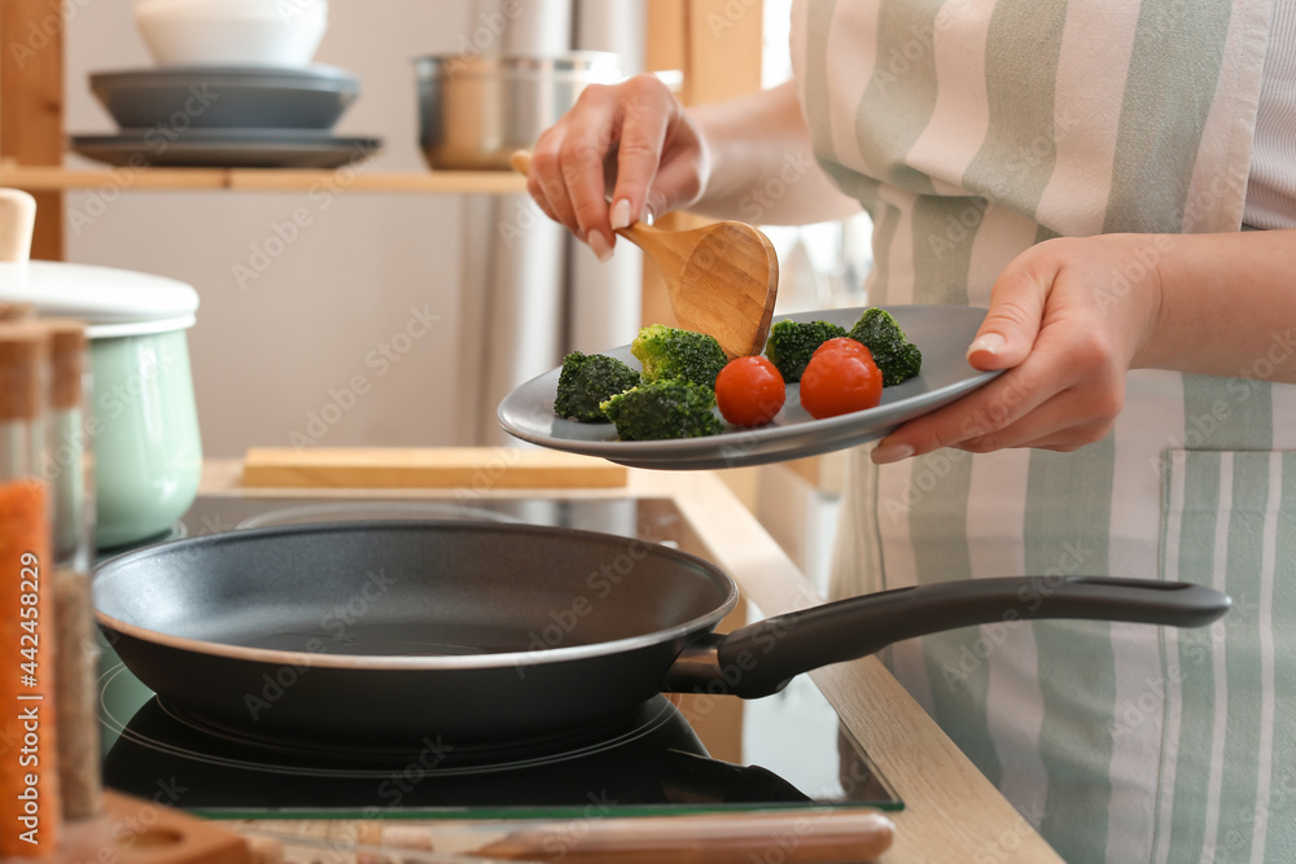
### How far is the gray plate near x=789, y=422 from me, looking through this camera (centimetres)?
Depth: 82.3 cm.

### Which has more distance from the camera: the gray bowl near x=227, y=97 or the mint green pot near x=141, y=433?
The gray bowl, by depth.

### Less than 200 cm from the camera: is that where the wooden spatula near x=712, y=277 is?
Yes

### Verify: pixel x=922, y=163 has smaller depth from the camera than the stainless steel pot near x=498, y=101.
Yes

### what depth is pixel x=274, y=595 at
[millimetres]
The camera is 858 mm from pixel x=274, y=595.

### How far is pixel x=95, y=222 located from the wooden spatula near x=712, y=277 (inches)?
Looks like 50.7 in.

